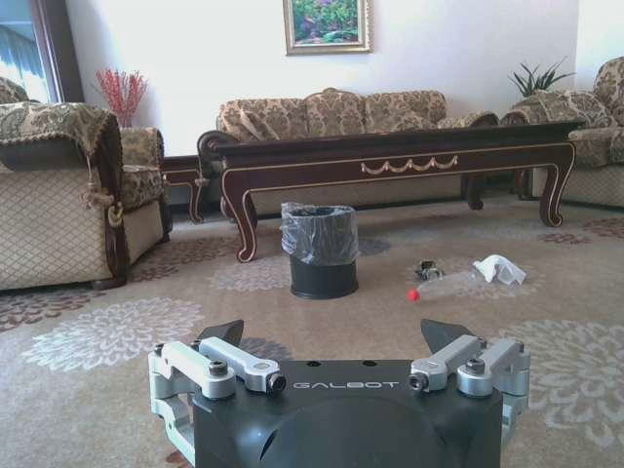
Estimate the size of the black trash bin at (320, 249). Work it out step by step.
Physical span ≈ 29.5 cm
Opposite edges: (320, 207), (320, 298)
Span in pixels = 298 − 207 = 91 px
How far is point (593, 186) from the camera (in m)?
2.187
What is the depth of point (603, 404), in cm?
61.7
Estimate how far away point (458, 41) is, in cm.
365.1
